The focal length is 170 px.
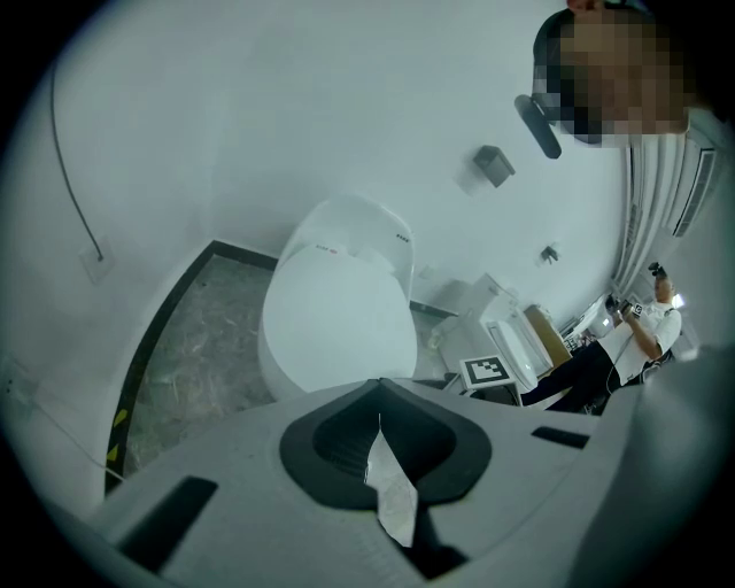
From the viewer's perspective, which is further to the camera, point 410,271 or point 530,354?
point 530,354

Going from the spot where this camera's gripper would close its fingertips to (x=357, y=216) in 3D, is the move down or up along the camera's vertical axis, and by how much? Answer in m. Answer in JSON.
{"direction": "up", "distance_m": 0.300}

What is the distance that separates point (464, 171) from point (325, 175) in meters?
0.650

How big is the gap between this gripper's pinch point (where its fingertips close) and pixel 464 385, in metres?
0.145

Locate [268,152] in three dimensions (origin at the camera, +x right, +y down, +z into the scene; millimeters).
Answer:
(-423, -576, 520)

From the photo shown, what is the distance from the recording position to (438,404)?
7.0 centimetres

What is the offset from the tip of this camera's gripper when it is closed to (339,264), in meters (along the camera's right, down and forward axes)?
(-0.103, -0.137, 0.366)

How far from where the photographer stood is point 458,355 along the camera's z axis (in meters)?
1.058

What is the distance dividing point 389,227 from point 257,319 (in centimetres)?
67.5

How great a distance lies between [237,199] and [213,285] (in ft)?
1.392

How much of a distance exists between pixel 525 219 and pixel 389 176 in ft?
3.201

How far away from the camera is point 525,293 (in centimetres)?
152.8

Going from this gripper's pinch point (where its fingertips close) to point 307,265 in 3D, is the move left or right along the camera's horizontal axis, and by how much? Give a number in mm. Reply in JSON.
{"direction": "left", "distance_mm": 175}

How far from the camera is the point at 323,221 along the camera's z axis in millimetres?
488

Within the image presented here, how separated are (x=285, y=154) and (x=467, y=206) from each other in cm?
91.2

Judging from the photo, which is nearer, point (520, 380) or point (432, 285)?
point (520, 380)

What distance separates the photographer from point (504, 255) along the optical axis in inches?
43.52

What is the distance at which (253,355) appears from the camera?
58.9 cm

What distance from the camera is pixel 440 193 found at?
75.8cm

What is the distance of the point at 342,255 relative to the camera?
0.508 m

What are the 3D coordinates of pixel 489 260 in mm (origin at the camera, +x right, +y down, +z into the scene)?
(845, -253, 1117)

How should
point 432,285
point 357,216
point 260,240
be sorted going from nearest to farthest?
point 357,216 → point 260,240 → point 432,285

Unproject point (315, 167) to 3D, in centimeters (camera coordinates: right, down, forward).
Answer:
(-24.0, -52.9, 60.6)

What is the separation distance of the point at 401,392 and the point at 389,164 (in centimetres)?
82.9

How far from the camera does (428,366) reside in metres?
1.047

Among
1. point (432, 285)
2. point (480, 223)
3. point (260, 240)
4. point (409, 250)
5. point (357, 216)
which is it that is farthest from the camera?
point (432, 285)
